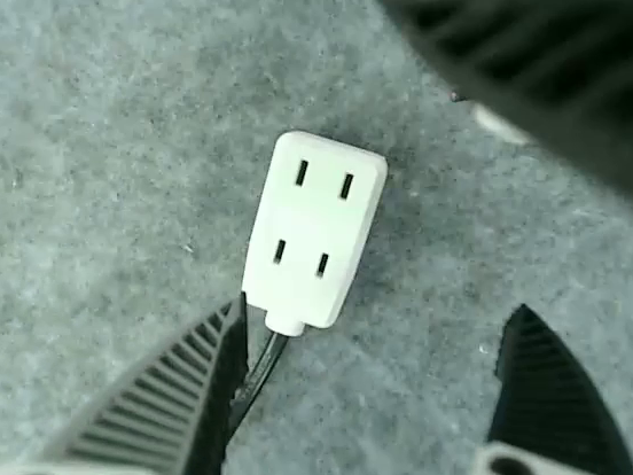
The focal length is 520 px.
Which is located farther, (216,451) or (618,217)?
(618,217)

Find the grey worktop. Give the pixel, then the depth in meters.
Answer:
[81, 122], 0.142 meters

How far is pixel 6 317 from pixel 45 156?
0.160ft

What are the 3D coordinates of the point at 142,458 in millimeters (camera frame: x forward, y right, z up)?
(76, -25, -32)

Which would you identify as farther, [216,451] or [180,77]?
[180,77]

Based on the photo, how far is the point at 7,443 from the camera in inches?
6.19

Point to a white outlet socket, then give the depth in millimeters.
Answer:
(315, 231), 127 millimeters

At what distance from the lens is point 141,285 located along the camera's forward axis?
0.483ft

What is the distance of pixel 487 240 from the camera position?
142 mm

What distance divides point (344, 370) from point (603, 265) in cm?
7.4

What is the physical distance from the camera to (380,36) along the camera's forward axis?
13.5 cm

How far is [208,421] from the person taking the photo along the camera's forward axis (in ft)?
0.285

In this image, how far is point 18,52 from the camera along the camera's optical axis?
13.8 cm

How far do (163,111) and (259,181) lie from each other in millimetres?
33

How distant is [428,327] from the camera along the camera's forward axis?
14.6 cm

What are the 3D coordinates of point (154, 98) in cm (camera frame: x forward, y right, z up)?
(14.1, -4.5, 3.8)

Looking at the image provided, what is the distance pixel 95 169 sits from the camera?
5.67 inches
